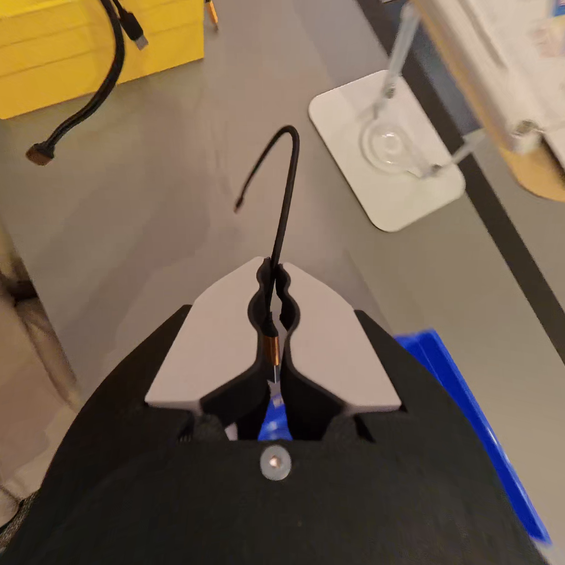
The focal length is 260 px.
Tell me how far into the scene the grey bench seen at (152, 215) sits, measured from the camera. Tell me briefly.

Roughly 32.1 cm from the viewpoint.

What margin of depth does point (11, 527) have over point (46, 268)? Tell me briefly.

Around 13.0 cm, I think.

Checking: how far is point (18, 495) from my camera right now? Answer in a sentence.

I'd say 30.7 cm.

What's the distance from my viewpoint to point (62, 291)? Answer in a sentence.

I'd estimate 29.0 cm.

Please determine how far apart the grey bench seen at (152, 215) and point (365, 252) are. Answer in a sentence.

It's about 28.2 cm.

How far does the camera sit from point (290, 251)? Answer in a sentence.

That's 34.5 cm.

